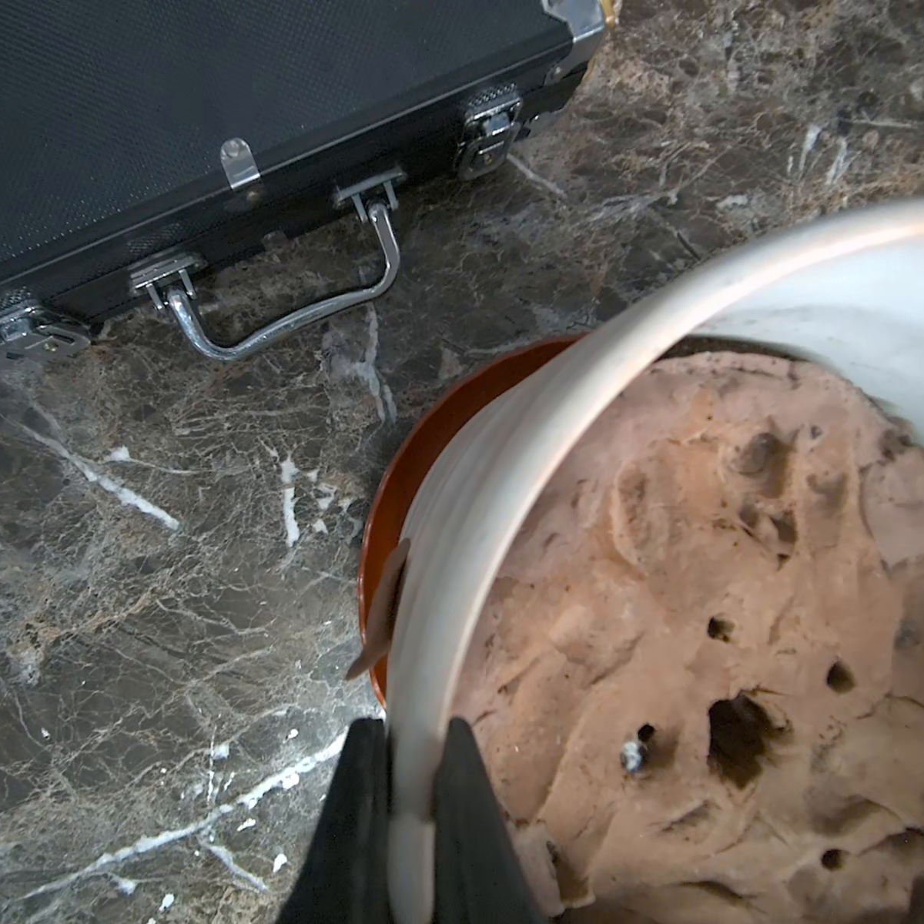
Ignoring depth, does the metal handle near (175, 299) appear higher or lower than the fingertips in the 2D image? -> Higher.
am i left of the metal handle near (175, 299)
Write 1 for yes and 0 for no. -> 0
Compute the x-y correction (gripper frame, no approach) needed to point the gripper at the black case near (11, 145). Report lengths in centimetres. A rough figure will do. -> 14 cm to the left, 9 cm up.
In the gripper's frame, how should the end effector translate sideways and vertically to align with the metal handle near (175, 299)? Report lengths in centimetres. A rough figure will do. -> 10 cm to the left, 4 cm up.
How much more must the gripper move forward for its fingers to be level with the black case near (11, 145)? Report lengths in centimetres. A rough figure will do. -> 15 cm.
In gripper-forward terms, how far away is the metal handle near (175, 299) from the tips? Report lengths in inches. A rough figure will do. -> 6 in.
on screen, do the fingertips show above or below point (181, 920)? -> Above.
